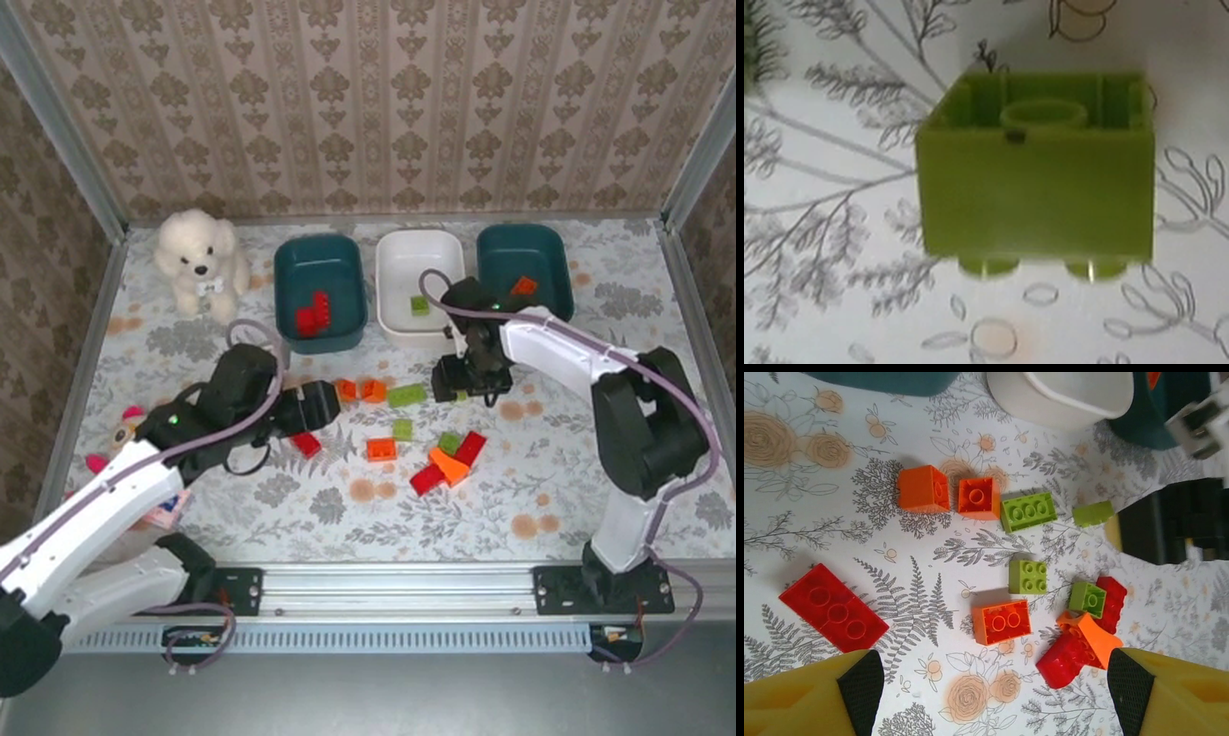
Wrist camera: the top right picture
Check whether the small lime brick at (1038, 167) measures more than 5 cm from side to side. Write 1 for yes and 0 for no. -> 0
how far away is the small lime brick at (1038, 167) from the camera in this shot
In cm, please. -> 10 cm
